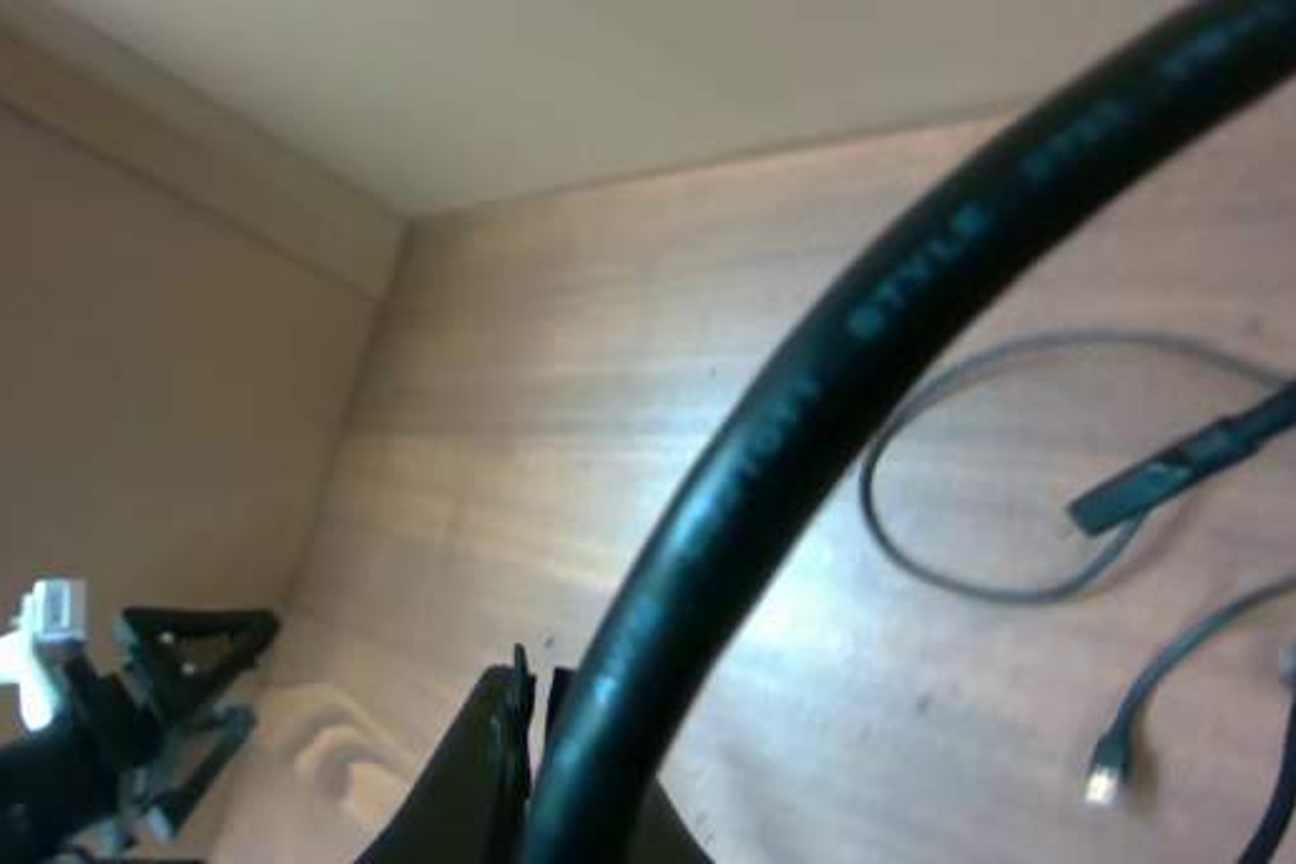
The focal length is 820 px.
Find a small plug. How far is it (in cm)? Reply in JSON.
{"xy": [1111, 759], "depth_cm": 40.1}
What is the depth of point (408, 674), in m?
0.776
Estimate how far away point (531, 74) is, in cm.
67.1
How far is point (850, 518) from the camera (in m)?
0.532
